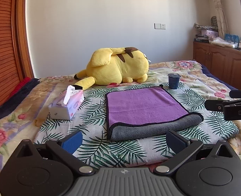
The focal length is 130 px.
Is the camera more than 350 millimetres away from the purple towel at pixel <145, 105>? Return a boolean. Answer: true
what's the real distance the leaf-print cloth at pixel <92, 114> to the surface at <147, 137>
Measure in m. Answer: 0.211
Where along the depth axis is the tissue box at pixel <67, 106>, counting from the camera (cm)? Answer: 40.0
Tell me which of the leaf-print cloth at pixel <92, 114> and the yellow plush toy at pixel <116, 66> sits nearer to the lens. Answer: leaf-print cloth
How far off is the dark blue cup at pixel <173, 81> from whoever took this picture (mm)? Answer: 577
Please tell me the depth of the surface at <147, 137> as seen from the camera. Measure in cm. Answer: 32.4
